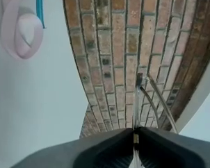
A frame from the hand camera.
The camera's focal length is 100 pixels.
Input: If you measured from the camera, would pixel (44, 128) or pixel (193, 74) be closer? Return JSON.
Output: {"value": "pixel (44, 128)"}
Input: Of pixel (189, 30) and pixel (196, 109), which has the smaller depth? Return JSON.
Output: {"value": "pixel (189, 30)"}
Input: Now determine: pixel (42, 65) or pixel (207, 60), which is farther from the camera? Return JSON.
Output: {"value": "pixel (207, 60)"}
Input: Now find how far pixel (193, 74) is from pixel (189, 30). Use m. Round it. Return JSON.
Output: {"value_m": 0.29}
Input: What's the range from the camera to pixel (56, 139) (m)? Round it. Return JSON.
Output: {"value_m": 0.37}
